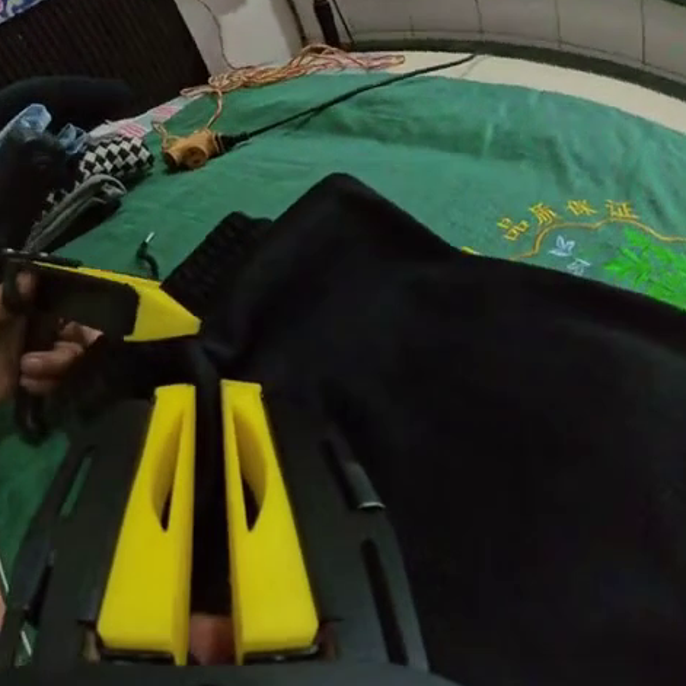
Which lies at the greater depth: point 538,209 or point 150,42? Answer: Point 150,42
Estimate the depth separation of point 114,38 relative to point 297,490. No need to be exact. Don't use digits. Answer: Thirty-one inches
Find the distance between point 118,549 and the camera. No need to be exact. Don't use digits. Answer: Two inches
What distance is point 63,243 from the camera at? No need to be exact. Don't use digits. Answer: Twenty-one inches
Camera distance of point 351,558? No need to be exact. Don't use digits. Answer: Three inches
